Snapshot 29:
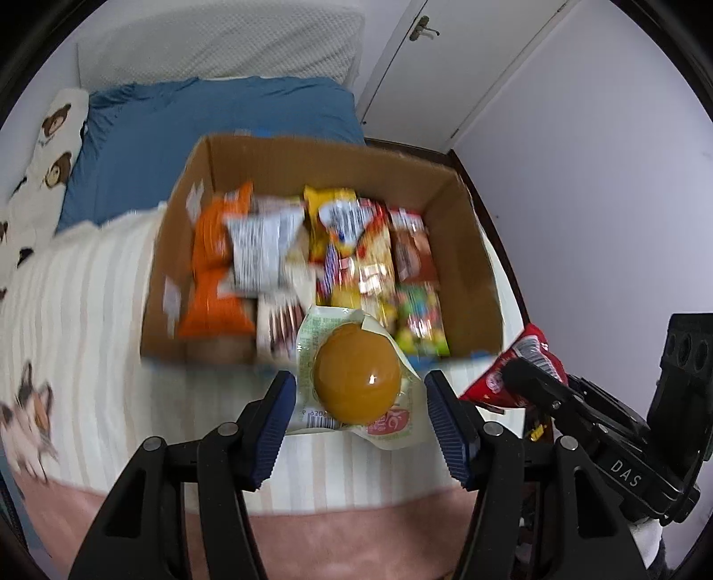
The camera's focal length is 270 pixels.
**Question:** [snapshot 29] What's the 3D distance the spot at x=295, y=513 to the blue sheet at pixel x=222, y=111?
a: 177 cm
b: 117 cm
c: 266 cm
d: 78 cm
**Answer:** b

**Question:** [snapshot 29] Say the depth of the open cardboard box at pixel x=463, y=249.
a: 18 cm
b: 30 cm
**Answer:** b

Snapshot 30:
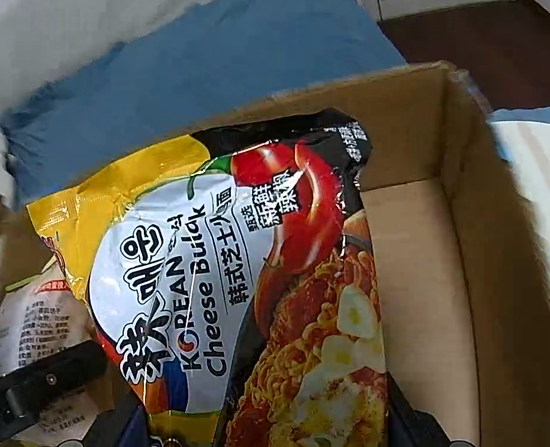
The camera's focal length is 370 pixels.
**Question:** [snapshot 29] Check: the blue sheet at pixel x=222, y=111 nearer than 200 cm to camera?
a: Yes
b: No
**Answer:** a

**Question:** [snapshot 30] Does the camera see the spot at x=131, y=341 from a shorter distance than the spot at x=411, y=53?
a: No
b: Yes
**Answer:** b

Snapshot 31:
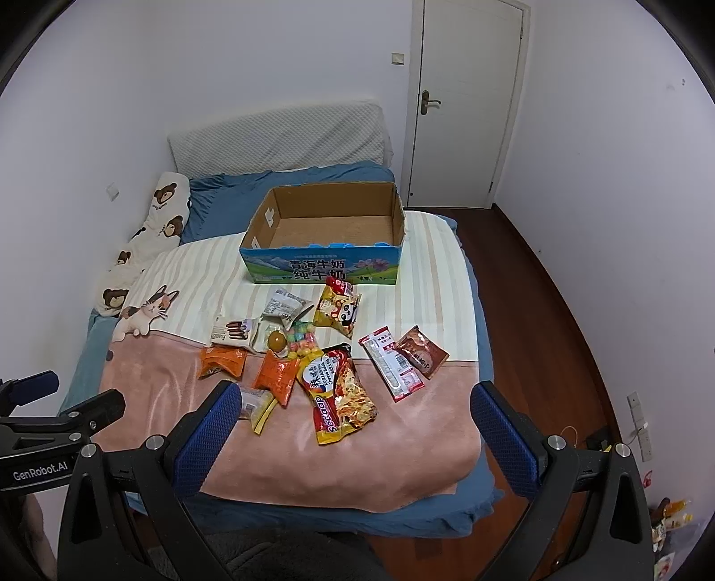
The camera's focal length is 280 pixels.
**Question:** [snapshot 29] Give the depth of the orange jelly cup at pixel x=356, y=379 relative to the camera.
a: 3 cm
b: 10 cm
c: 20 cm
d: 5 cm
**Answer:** b

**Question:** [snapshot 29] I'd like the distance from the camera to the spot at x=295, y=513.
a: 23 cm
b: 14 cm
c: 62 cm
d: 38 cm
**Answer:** a

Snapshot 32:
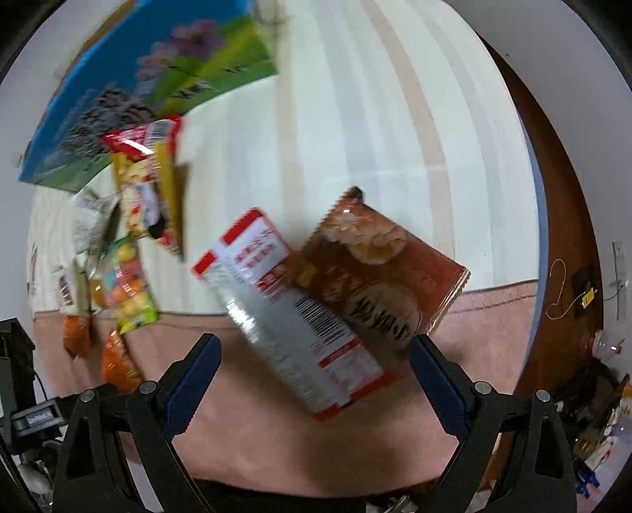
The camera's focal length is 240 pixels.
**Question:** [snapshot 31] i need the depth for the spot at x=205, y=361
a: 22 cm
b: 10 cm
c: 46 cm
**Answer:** c

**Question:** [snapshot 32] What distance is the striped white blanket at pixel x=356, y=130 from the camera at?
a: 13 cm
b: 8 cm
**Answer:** a

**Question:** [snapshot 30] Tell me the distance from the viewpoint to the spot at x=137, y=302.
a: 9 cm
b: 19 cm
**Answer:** a

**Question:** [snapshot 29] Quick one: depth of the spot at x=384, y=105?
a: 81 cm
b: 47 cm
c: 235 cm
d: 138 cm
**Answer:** d

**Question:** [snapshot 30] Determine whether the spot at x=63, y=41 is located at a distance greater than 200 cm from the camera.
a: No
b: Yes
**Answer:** a

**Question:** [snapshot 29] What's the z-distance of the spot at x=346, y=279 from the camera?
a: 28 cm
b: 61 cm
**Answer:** a

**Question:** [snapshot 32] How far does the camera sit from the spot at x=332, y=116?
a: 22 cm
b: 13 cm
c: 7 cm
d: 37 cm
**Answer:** b

